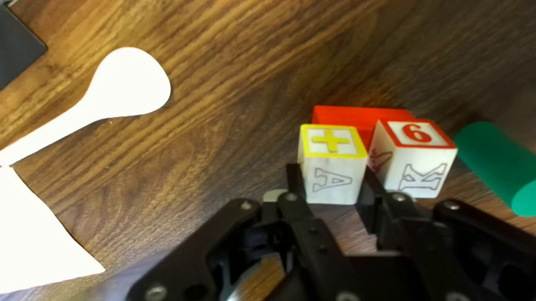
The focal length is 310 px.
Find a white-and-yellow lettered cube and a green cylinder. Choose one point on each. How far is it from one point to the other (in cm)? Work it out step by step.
White-and-yellow lettered cube: pixel (332, 151), depth ~ 14.4 cm
Green cylinder: pixel (499, 160), depth ~ 17.2 cm
Difference across the image ~ 9.9 cm
Depth difference = 17.2 - 14.4 = 2.8 cm
Distance = sqrt(difference across the image**2 + depth difference**2) = sqrt(9.9**2 + 2.8**2) = 10.3 cm
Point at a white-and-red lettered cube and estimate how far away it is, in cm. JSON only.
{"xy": [412, 154], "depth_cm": 14.2}
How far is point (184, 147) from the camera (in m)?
0.209
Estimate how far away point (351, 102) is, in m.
0.192
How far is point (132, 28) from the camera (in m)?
0.167
